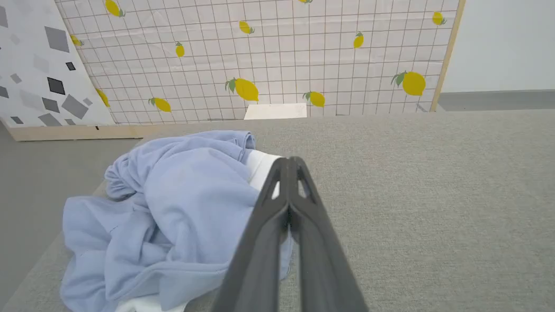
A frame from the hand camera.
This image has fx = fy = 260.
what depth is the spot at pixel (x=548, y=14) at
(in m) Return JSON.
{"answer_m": 0.826}
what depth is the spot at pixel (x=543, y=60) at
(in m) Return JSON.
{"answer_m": 0.919}
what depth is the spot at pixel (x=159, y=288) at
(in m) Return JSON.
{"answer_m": 0.187}
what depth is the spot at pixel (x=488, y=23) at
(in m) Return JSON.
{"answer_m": 0.861}
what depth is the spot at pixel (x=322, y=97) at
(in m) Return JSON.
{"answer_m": 0.879}
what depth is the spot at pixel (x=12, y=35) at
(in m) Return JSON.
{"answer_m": 0.794}
